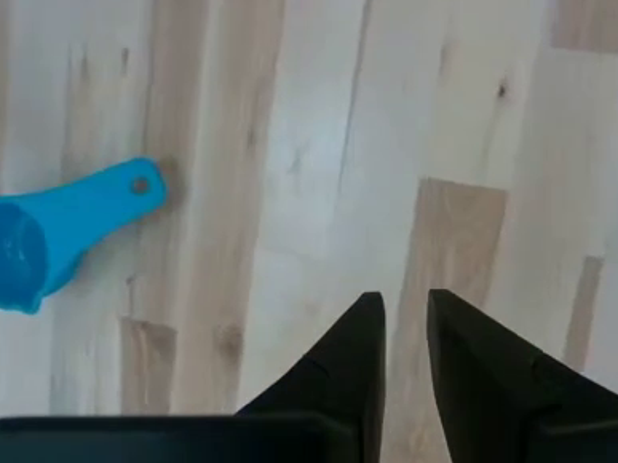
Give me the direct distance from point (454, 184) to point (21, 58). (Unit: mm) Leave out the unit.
273

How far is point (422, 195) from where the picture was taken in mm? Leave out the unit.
272

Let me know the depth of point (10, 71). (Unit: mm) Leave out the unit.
334

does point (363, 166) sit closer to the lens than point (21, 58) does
yes

